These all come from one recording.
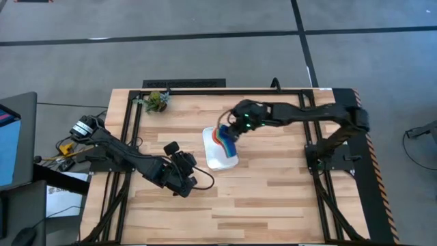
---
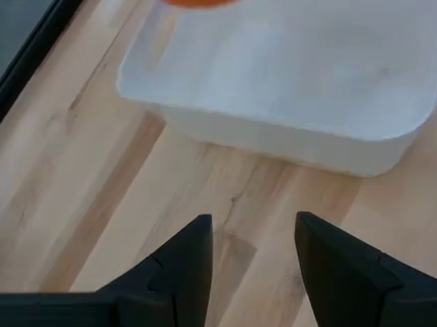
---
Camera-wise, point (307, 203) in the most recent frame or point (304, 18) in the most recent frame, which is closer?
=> point (307, 203) in the most recent frame
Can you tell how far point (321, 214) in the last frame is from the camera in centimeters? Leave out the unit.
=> 24.4
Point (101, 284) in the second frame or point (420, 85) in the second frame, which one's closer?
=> point (420, 85) in the second frame
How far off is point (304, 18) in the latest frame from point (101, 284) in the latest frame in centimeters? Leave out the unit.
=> 29.4
